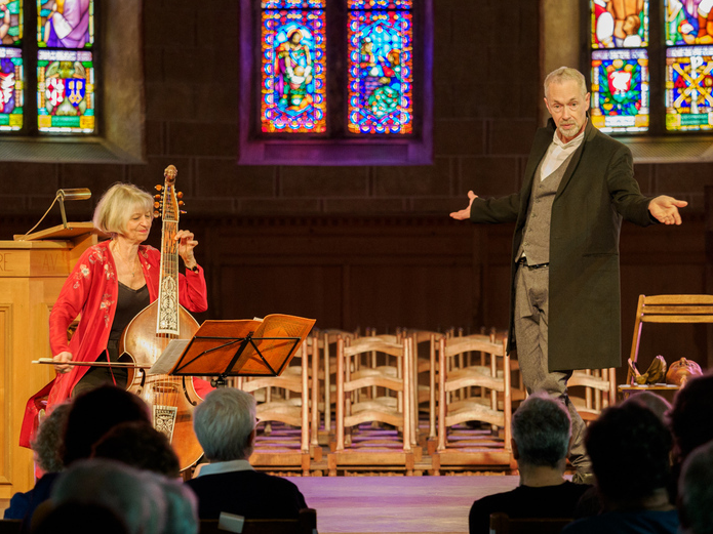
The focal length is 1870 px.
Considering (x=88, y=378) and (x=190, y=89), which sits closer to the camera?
(x=88, y=378)

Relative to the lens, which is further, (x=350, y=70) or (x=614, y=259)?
(x=350, y=70)

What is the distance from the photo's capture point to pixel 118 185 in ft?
28.7

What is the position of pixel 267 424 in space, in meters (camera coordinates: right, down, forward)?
(-0.70, 1.24, 14.73)

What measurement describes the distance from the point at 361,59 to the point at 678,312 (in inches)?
406

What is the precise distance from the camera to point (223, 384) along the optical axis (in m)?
7.77

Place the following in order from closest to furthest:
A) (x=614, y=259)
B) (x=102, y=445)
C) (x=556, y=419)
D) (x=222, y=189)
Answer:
(x=102, y=445) < (x=556, y=419) < (x=614, y=259) < (x=222, y=189)

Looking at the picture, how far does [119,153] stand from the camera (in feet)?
62.7

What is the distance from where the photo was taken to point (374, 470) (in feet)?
36.8

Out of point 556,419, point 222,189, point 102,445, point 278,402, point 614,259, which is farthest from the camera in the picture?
point 222,189

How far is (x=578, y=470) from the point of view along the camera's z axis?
7.03 m

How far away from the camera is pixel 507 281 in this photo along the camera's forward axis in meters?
19.4

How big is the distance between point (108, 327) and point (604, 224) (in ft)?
7.87

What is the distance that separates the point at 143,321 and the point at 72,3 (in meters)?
12.1

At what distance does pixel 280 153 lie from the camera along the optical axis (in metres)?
19.6

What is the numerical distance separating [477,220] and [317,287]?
11683 millimetres

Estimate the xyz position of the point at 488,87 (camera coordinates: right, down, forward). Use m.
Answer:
(1.38, -1.87, 19.48)

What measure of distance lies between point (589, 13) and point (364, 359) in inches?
175

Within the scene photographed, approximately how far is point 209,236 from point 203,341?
12.1 meters

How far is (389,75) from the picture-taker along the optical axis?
20.1 m

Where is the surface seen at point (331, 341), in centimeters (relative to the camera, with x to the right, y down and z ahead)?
(-18, 54, 1351)

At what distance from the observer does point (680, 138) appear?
1959cm

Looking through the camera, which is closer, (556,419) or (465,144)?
(556,419)
